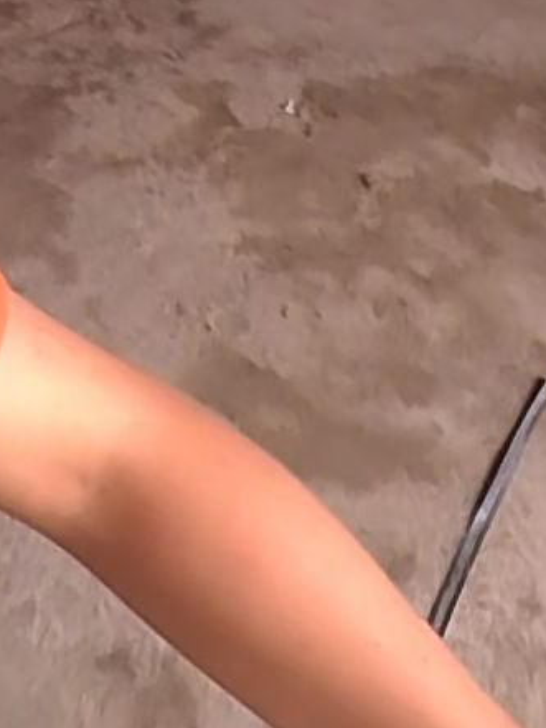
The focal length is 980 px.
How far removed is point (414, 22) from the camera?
3.215 ft

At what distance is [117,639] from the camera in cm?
58.9

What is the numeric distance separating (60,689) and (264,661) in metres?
0.324

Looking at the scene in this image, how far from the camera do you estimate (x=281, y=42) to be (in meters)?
0.949

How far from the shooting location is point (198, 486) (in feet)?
0.924

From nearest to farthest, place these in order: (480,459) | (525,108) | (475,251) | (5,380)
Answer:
(5,380)
(480,459)
(475,251)
(525,108)

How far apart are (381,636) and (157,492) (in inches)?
2.94

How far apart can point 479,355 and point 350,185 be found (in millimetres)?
206

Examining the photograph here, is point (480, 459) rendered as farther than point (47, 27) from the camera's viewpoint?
No

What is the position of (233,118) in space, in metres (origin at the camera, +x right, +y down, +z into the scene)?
(-0.036, -0.225, 0.881)

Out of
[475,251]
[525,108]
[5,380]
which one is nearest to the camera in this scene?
[5,380]

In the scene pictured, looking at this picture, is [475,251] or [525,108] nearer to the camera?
[475,251]

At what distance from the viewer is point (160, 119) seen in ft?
2.893

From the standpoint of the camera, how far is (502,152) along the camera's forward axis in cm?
87.3

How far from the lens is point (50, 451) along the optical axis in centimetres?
27.8

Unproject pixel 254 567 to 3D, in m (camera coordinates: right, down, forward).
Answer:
(-0.005, 0.056, 0.280)

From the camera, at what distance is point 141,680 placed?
0.579 metres

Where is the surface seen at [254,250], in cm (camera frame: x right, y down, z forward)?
(-1.4, -9.3, 78.7)

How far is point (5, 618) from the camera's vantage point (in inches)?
23.66

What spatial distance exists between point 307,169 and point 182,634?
1.969ft

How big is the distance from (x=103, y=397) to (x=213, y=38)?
74.7 centimetres

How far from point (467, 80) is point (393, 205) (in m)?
0.206

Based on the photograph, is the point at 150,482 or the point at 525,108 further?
the point at 525,108
